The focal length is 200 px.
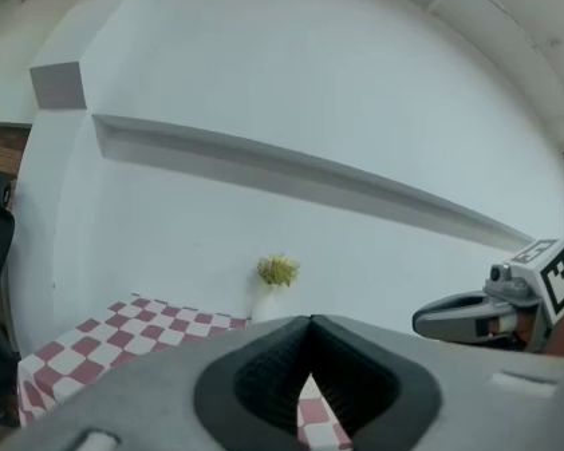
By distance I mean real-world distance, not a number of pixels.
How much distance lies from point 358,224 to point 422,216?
43.2 cm

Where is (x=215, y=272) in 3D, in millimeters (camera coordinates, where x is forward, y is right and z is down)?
(867, -294, 203)

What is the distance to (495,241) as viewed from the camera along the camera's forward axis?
1078 mm

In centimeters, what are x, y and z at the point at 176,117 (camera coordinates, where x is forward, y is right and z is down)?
(69.3, -41.6, -41.0)

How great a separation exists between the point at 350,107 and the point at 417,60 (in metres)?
0.655

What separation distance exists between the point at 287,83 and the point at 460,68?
1.305m

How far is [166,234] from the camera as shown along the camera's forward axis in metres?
0.844

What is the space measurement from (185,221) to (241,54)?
76.1 cm

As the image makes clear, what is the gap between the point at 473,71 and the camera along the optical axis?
873 mm

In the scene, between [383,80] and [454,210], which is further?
[454,210]

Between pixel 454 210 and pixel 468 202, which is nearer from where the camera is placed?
pixel 468 202

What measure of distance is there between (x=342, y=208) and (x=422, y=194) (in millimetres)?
426

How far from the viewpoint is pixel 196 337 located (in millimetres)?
643

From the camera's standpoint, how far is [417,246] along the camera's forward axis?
981mm

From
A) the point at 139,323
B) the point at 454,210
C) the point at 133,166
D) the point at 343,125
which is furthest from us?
the point at 454,210

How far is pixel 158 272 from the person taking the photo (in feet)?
2.755

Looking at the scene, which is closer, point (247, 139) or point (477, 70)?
point (247, 139)

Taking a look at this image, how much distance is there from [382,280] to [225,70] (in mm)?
1228

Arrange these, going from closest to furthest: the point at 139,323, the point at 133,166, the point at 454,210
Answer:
the point at 139,323 < the point at 133,166 < the point at 454,210

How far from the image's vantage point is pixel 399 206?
38.10 inches

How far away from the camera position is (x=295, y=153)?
0.770 metres

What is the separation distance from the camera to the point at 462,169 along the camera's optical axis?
2.754 feet

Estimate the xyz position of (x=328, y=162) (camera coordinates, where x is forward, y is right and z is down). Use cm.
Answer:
(78.1, 18.6, -25.7)
